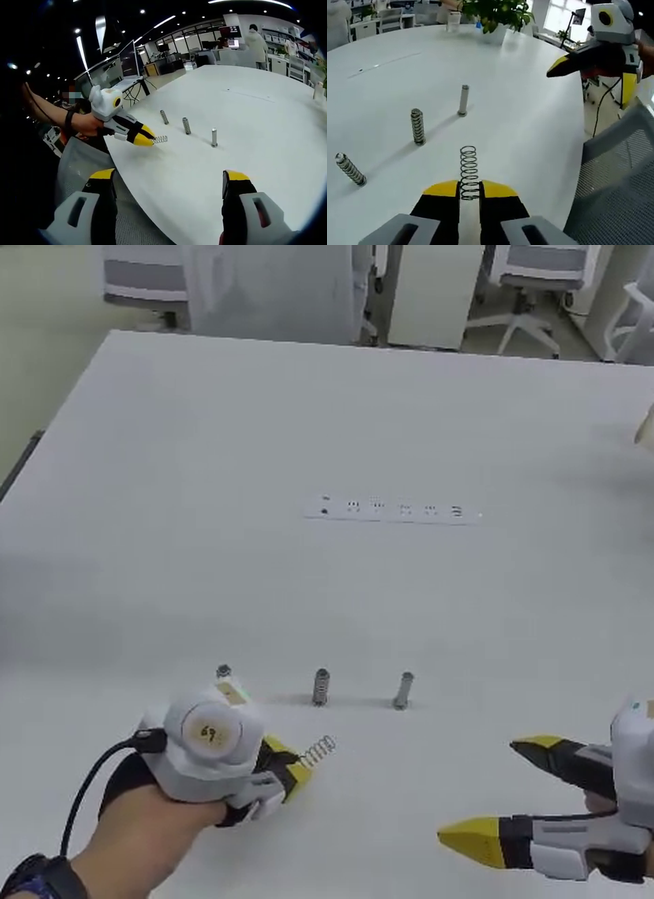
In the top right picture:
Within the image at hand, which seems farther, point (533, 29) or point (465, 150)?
point (533, 29)

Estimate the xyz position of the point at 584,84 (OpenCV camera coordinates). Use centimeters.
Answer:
(200.1, -73.8, 258.8)

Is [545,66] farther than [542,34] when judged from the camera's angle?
No

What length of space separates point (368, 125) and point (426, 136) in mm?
109

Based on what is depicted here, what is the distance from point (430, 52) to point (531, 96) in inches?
15.18

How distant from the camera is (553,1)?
367.5 cm

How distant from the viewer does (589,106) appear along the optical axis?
237.8 cm

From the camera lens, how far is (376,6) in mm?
2072

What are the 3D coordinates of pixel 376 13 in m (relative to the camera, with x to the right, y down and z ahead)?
(-2.398, -2.386, 1.825)

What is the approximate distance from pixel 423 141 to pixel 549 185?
0.638 ft

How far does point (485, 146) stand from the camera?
220 mm

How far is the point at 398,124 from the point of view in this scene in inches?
8.11

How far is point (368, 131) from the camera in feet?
0.580

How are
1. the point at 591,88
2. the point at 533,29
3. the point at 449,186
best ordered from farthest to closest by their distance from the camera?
1. the point at 591,88
2. the point at 533,29
3. the point at 449,186

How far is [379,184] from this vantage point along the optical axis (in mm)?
131

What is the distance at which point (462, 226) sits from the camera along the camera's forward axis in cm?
13.0

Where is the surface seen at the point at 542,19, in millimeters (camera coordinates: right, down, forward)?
(2059, -3727, 4251)

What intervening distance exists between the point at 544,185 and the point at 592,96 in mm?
3580

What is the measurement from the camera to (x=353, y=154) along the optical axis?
5.52 inches

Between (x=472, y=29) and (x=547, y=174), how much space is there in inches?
46.67

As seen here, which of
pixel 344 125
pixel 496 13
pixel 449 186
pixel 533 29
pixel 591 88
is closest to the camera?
pixel 449 186

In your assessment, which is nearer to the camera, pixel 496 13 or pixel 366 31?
pixel 496 13

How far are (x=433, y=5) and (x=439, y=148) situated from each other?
8.980ft
